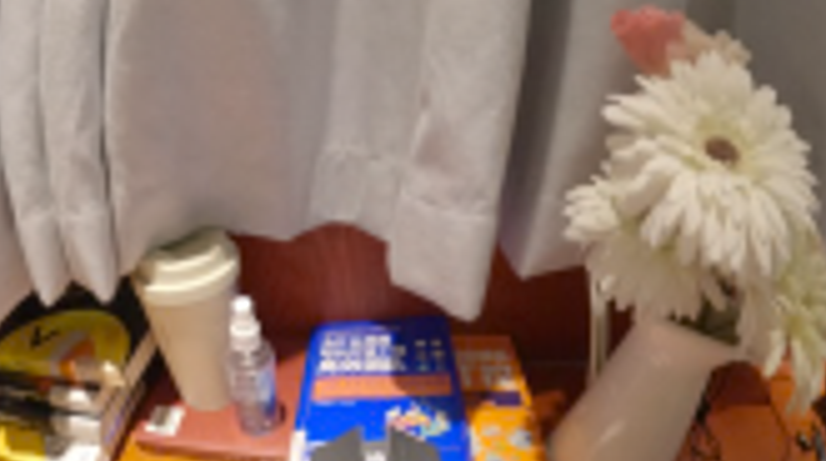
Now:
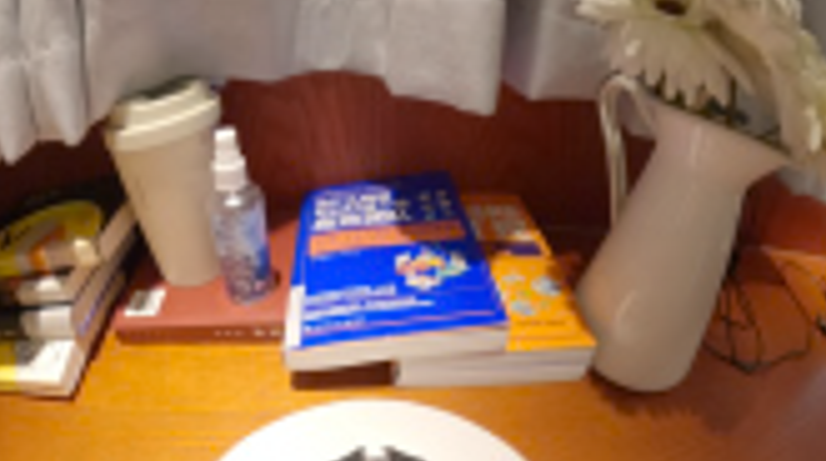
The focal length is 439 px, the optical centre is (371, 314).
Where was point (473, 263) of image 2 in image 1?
[454, 422]
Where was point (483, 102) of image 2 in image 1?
[468, 310]
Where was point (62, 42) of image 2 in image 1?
[91, 208]
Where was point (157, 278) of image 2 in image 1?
[176, 398]
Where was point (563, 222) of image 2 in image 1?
[551, 358]
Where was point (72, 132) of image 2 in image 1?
[104, 290]
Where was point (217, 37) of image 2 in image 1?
[237, 197]
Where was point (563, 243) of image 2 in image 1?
[547, 382]
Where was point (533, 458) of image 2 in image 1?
out of view
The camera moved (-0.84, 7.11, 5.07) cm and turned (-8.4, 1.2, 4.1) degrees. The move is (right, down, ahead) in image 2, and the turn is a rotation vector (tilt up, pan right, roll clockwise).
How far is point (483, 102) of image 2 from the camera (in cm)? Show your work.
In image 1: (468, 310)
Lens distortion: too large to triangulate
Estimated depth ≈ 21.8 cm
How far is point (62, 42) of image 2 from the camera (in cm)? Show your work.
In image 1: (91, 208)
Lens distortion: too large to triangulate
Estimated depth ≈ 16.6 cm
